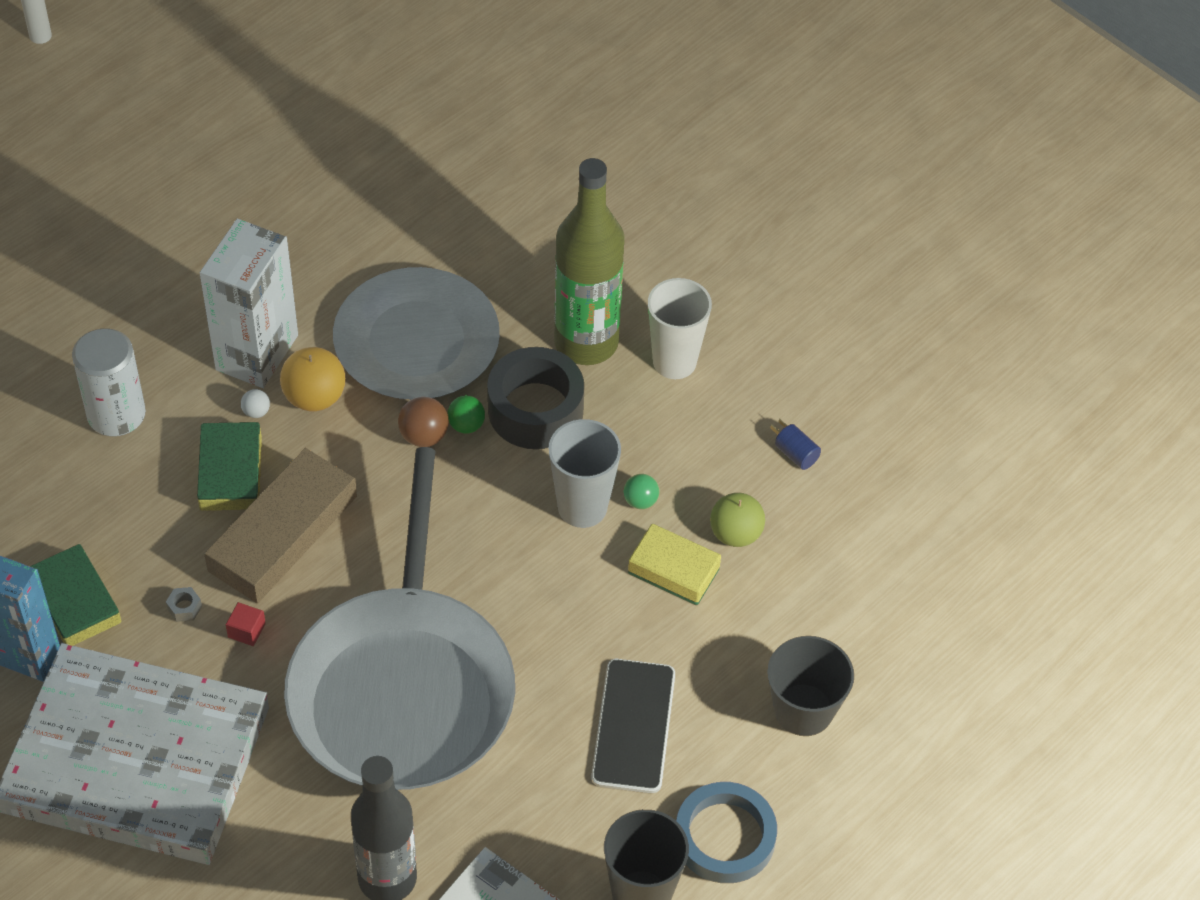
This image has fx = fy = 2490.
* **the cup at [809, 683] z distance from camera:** 2.65 meters
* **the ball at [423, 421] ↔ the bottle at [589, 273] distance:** 0.25 meters
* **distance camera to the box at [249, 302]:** 2.73 meters
